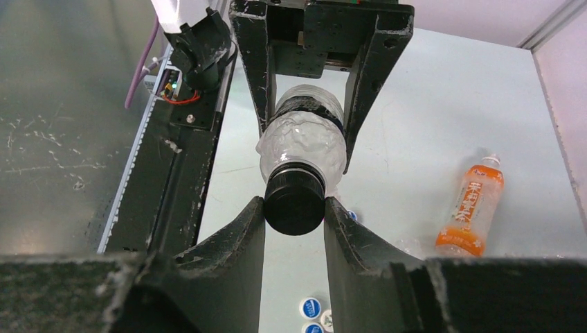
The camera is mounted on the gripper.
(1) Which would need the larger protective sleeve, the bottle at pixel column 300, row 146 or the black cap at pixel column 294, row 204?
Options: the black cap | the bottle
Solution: the bottle
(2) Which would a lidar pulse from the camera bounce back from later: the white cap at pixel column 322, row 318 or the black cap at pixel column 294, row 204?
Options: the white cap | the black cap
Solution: the white cap
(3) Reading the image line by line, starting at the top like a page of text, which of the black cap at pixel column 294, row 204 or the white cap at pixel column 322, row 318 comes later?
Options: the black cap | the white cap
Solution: the white cap
